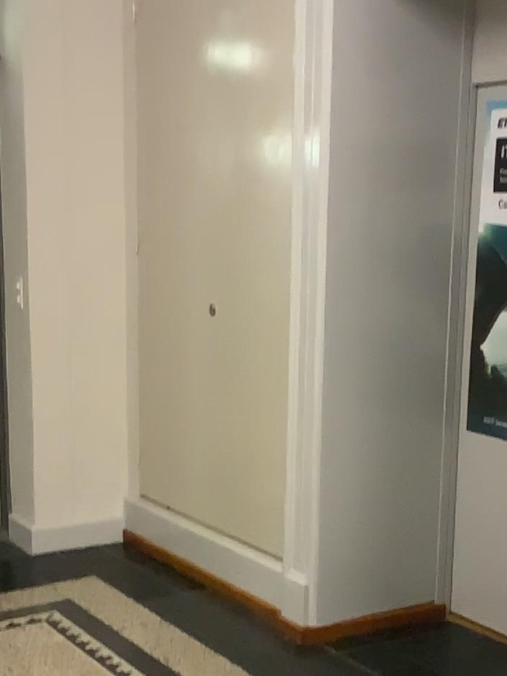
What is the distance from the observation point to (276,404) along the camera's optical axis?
4086mm

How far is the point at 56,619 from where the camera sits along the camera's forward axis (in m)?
4.21

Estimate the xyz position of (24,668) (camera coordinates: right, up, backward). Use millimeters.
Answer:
(-759, -1093, -3727)

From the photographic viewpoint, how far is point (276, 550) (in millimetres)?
4131

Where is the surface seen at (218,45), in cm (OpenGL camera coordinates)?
(-13, 110, -440)

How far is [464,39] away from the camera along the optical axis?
13.5ft

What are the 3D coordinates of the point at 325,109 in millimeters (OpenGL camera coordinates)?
(238, 752, -3831)

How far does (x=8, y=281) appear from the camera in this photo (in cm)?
490

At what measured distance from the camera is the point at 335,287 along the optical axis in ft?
12.7

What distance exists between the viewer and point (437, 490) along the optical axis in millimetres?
4336

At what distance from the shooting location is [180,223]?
474 centimetres

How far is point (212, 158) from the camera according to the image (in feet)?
14.7
